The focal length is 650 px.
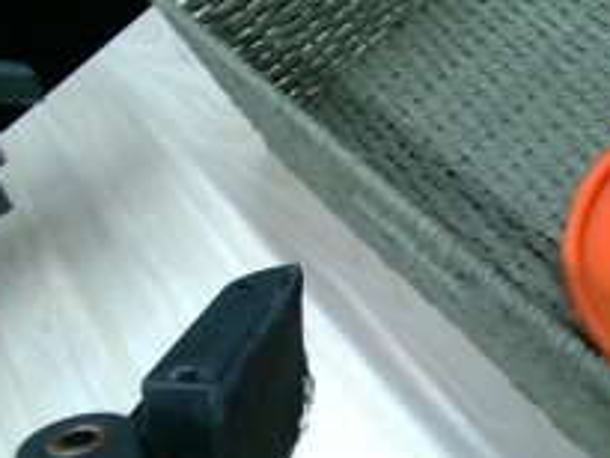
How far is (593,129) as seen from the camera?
1.029ft

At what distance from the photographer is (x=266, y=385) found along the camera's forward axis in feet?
0.273

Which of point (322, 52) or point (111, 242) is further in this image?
point (111, 242)

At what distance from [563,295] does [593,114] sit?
0.105 meters

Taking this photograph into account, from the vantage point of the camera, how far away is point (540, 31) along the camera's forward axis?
36.4 centimetres

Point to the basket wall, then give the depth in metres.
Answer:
(421, 224), 0.191 metres

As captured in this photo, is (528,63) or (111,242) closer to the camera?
(528,63)

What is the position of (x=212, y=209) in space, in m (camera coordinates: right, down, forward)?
(-0.055, -0.011, 0.421)

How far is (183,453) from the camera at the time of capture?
7.0 centimetres

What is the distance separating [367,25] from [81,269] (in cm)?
24.1

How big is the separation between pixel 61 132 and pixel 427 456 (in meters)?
0.403

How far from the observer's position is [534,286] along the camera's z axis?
0.937 feet

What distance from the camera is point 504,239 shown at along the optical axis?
307 mm

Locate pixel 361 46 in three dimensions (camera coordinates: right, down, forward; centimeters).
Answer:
(3.7, -11.5, 41.5)

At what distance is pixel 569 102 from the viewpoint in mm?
329

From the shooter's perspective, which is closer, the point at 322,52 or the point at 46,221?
the point at 322,52

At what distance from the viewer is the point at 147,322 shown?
398mm

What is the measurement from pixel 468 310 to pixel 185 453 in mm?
175
